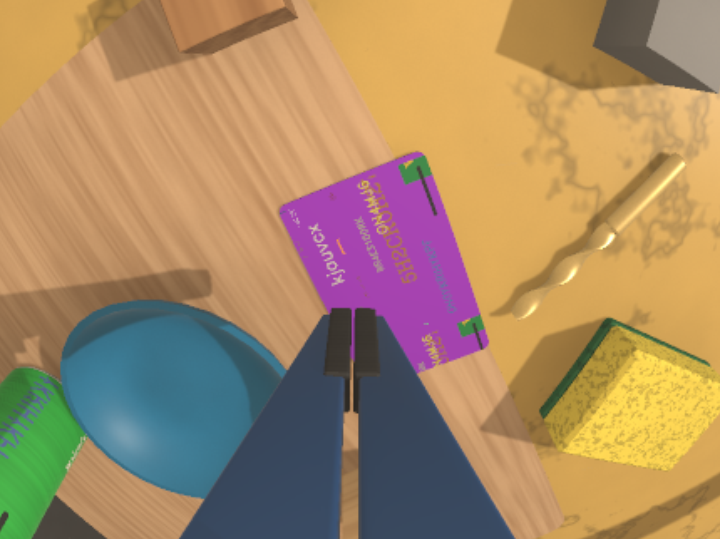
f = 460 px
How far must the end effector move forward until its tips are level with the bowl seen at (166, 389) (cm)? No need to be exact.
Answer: Around 5 centimetres forward.
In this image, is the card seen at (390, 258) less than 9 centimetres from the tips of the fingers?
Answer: yes
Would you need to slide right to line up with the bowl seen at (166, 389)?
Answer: no
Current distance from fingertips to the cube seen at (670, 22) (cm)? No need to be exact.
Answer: That's about 13 centimetres.
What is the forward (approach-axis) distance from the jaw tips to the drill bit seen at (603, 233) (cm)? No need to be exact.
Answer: I'd say 5 centimetres.
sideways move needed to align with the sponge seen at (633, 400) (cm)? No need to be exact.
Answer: 12 centimetres to the right, approximately.
